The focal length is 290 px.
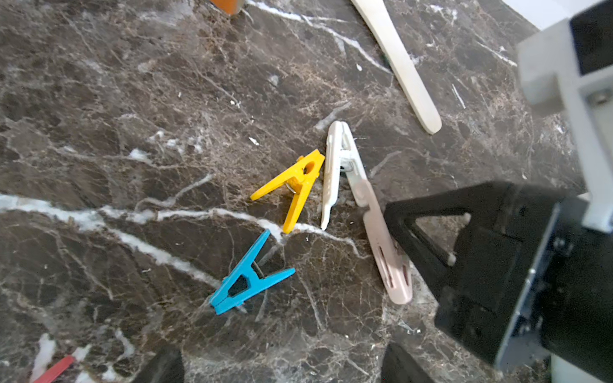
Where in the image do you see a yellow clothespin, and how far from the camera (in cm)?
(296, 185), 18.4 cm

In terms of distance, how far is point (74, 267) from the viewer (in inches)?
4.95

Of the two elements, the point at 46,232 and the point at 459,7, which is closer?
the point at 46,232

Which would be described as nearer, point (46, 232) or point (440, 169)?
point (46, 232)

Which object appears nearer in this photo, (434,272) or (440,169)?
(434,272)

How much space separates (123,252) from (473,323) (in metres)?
0.163

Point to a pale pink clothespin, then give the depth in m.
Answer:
(385, 249), 0.202 m

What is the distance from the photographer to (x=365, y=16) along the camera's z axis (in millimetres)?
267

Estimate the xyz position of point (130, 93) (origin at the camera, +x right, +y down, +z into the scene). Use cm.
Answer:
(-10.3, -5.4, 15.9)

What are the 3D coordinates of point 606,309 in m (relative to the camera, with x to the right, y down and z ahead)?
(0.102, 0.038, 0.107)

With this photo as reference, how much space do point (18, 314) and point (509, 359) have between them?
0.206 metres

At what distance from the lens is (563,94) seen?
0.133 metres

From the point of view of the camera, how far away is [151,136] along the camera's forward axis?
158mm

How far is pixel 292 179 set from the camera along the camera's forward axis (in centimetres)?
18.2

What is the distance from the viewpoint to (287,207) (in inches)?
7.29

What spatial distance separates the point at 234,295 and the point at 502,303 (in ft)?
0.393

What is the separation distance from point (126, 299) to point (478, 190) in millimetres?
178

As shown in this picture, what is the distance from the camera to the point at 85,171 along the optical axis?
0.138 meters

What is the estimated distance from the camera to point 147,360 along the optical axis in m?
0.130
